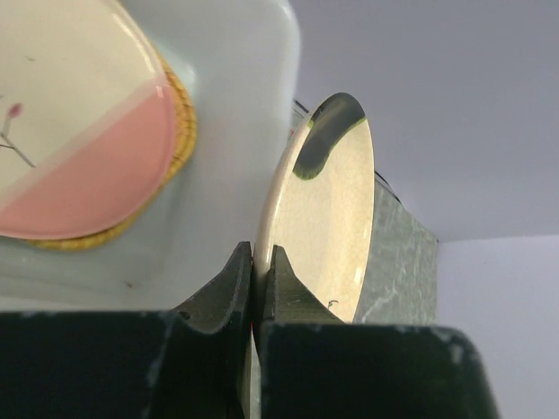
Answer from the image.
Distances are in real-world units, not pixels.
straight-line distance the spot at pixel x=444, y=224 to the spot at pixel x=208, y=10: 75.2 centimetres
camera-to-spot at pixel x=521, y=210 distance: 72.8 centimetres
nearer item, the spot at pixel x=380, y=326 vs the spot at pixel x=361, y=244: The spot at pixel x=380, y=326
